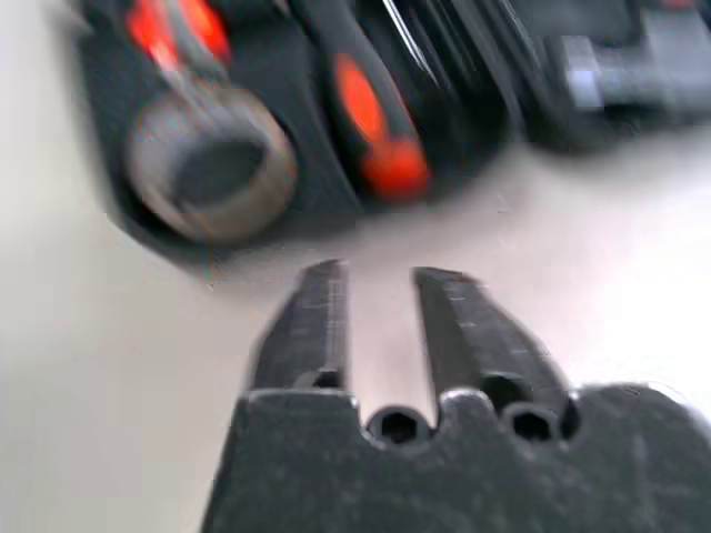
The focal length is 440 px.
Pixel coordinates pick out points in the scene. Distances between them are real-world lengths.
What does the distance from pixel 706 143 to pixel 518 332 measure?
15.7cm

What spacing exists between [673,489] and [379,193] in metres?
0.121

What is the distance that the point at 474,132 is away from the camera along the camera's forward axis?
0.525 feet

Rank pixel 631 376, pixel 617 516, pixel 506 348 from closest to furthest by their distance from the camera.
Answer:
pixel 617 516 < pixel 506 348 < pixel 631 376

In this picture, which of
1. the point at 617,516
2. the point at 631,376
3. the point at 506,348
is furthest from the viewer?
the point at 631,376

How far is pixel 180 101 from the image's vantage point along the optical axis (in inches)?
5.96

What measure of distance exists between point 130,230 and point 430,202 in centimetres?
10.5

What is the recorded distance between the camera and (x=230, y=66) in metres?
0.158

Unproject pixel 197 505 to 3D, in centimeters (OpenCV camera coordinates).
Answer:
(-4.5, 7.0, 12.7)

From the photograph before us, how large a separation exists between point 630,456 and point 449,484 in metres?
0.023

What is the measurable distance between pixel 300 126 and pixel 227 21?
5.5cm

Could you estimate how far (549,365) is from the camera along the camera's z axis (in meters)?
0.069

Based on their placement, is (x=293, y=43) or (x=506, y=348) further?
(x=293, y=43)

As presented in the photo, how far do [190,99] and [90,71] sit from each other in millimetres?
40

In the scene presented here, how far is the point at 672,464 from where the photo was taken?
51mm

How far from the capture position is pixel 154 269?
0.153m

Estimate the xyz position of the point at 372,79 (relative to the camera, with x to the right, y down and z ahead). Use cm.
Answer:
(0.8, -6.6, 15.4)

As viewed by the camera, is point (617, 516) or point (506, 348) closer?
point (617, 516)

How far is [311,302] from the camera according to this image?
0.270 ft

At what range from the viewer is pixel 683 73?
167 mm

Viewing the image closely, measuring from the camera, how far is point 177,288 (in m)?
0.150

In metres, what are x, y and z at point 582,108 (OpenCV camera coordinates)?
(0.087, -0.059, 0.162)

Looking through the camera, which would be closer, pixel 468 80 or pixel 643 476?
pixel 643 476
